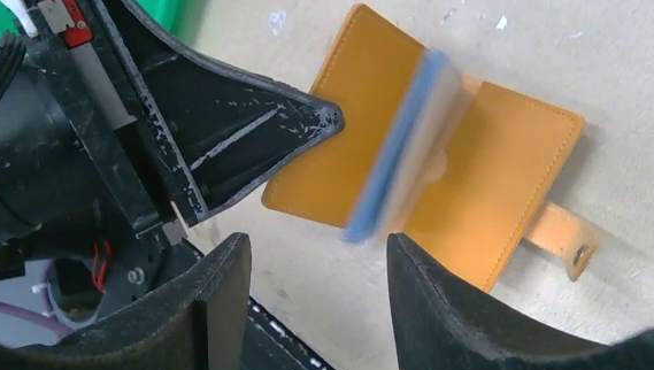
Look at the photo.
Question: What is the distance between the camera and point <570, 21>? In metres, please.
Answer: 0.248

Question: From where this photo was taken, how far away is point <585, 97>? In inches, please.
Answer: 9.6

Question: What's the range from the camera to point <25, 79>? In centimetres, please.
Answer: 16.1

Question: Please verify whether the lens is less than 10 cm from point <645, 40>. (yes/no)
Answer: no

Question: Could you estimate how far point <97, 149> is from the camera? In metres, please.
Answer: 0.162

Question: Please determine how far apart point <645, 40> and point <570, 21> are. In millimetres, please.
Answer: 35

